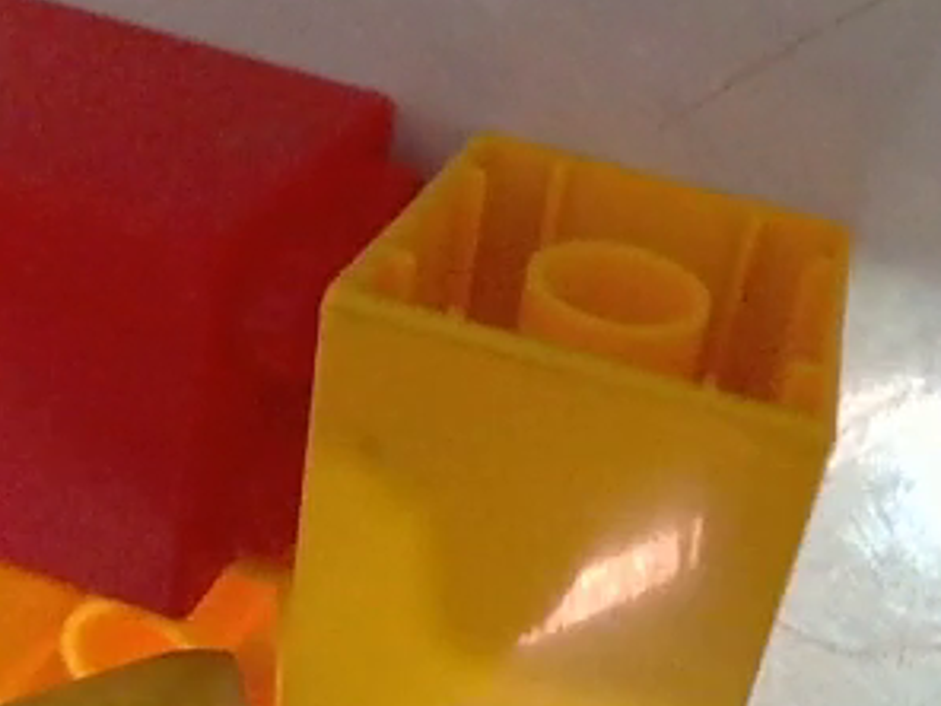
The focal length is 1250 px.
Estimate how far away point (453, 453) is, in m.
0.082
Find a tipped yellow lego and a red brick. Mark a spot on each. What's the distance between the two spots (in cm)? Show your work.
Tipped yellow lego: pixel (557, 529), depth ≈ 8.3 cm
Red brick: pixel (14, 268), depth ≈ 8.1 cm
Offset in the image plane ≈ 3.9 cm
Depth offset = 8.3 - 8.1 = 0.2 cm
Distance = √(offset in the image plane² + depth offset²) = √(3.9² + 0.2²) = 3.9 cm
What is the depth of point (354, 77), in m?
0.104
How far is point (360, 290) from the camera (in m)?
0.080
